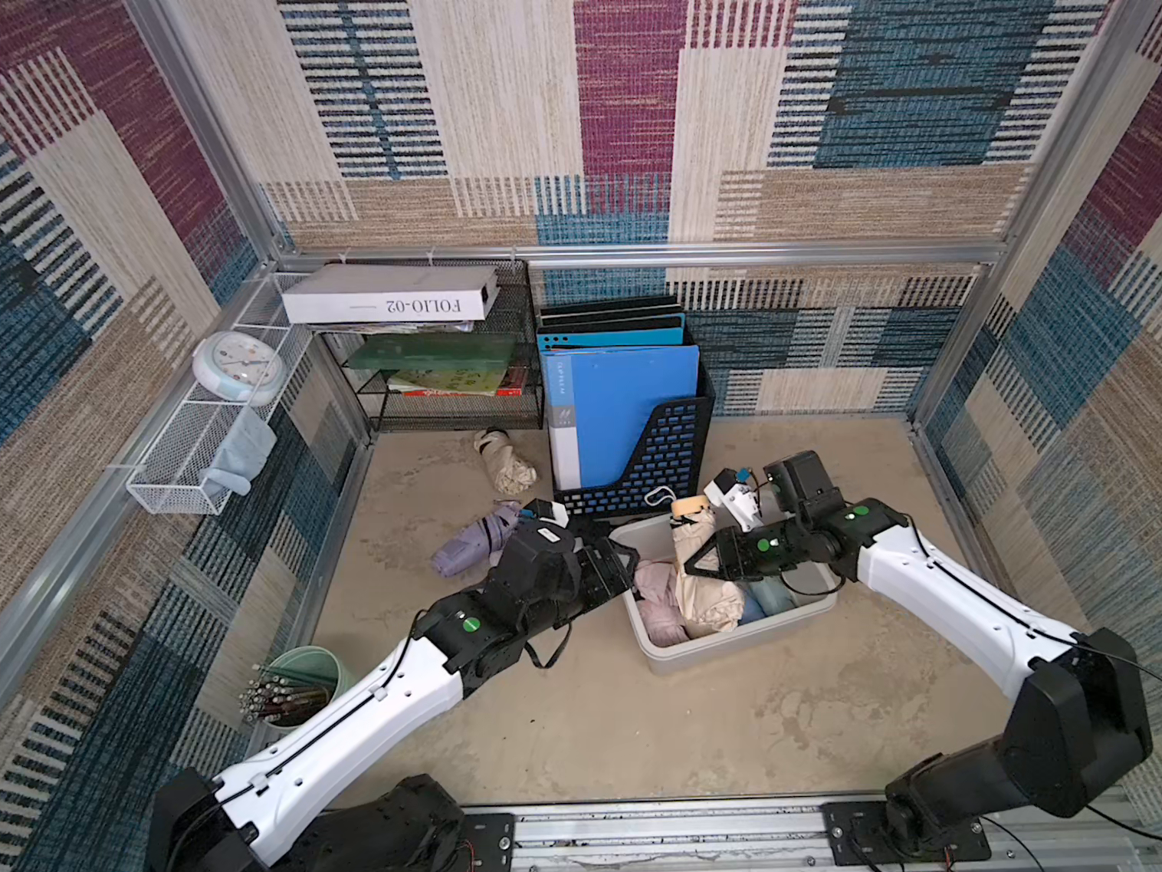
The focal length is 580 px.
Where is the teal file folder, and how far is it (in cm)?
(667, 329), 95.6 cm
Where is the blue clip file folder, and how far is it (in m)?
(602, 402), 0.917 m
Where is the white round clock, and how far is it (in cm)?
(244, 369), 76.6 cm
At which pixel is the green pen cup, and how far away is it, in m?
(304, 665), 0.783 m
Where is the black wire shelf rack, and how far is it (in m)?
(486, 373), 1.040 m
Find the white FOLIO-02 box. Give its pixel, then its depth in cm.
(448, 296), 80.5 cm
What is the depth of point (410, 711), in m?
0.479
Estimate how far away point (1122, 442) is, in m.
0.768
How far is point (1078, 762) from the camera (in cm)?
42.9
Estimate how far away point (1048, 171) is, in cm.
85.4
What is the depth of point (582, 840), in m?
0.766
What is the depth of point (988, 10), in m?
0.724
